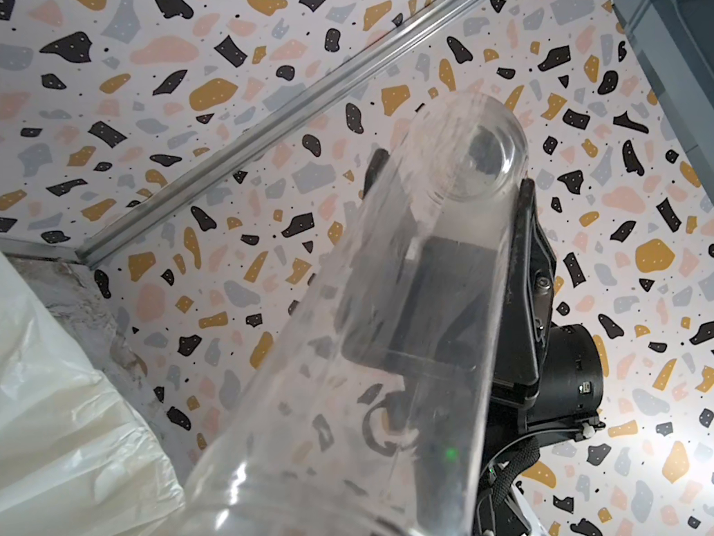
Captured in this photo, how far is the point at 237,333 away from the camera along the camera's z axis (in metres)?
0.805

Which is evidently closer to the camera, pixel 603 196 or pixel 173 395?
pixel 603 196

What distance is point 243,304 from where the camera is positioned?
80.6 centimetres

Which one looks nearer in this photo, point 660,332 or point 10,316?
point 10,316

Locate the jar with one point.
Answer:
(399, 382)

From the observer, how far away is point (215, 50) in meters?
0.613

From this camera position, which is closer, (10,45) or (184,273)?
(10,45)

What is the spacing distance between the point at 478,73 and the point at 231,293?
522 millimetres

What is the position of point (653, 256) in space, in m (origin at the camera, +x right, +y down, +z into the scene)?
(0.477, -0.017, 0.679)

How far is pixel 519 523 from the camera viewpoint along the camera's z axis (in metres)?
0.290

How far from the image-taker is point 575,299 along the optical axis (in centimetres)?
70.0

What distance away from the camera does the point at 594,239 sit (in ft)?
2.295

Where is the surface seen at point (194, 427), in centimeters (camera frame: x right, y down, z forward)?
(-25.8, 24.8, 81.0)

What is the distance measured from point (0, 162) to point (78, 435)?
48.6 cm

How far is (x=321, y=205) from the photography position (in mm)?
789

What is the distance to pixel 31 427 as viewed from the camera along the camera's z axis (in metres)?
0.241

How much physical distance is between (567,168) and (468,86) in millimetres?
201

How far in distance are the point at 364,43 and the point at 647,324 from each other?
604mm
